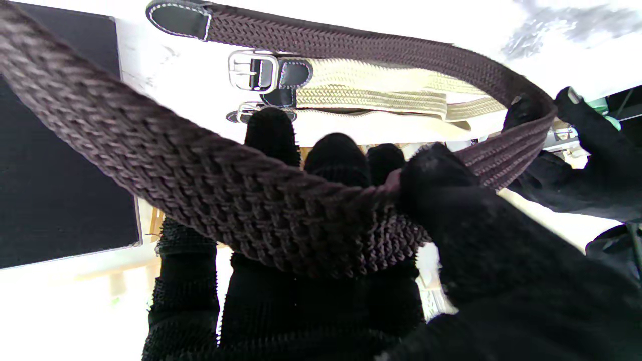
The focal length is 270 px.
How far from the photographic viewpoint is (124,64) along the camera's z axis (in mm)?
220

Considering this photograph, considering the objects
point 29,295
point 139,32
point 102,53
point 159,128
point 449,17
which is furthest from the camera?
point 29,295

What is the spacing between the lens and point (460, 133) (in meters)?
0.550

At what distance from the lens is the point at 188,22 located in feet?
0.606

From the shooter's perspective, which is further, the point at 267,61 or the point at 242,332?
the point at 267,61

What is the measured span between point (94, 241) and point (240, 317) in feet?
0.382

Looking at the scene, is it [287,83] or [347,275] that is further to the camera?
[287,83]

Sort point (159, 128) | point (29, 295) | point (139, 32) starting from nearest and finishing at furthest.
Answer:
1. point (159, 128)
2. point (139, 32)
3. point (29, 295)

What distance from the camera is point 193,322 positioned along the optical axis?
0.101 meters

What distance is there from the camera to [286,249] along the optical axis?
0.287 feet

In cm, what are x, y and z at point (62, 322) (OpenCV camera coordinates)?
(-38.8, 21.4, 41.4)

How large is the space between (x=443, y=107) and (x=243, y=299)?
0.413m

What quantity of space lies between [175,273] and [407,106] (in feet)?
1.144

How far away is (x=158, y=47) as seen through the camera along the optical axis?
0.681 ft

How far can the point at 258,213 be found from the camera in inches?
3.28

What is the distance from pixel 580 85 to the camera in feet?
1.674

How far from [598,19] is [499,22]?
12.7cm

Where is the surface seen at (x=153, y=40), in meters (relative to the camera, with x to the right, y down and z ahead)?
(-0.118, -0.105, 0.200)

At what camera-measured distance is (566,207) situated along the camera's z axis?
24.8 cm

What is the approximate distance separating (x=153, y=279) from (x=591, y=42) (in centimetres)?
74.9

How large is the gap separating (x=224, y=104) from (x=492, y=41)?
30.5 cm

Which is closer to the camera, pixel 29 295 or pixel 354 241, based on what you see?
pixel 354 241

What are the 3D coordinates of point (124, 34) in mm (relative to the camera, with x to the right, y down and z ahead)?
(-132, -104, 188)
